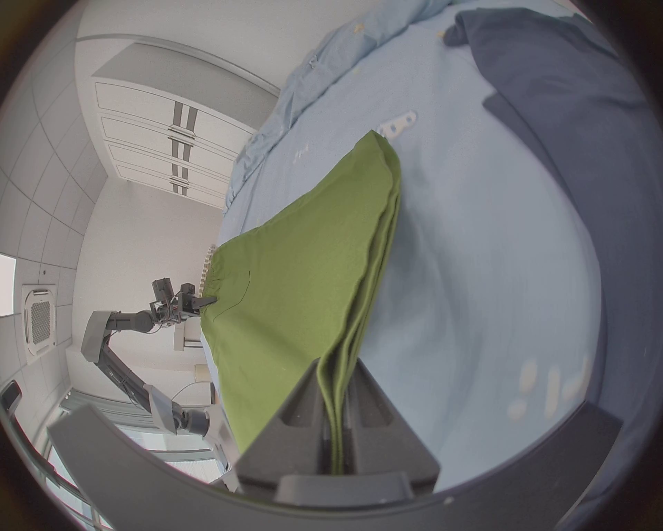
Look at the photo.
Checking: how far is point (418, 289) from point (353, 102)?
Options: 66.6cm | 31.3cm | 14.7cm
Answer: 31.3cm
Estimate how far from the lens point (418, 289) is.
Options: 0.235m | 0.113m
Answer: 0.113m
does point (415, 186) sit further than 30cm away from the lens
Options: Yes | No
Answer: No
